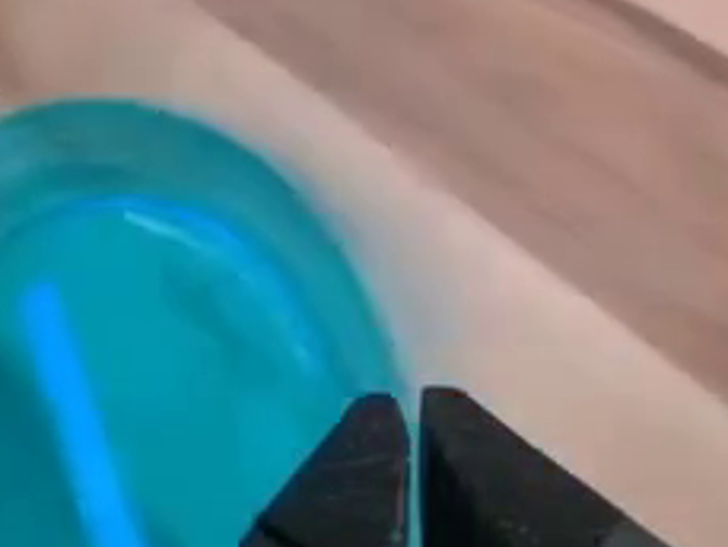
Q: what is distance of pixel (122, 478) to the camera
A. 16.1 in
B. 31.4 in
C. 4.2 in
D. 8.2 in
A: D. 8.2 in
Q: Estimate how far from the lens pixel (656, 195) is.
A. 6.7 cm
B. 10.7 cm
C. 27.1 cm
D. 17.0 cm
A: D. 17.0 cm
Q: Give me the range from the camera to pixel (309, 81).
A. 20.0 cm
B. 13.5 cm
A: A. 20.0 cm
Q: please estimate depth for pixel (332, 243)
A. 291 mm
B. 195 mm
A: B. 195 mm
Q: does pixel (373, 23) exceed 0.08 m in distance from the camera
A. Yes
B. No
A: A. Yes
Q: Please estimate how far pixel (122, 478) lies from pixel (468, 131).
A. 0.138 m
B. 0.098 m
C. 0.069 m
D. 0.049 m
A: B. 0.098 m
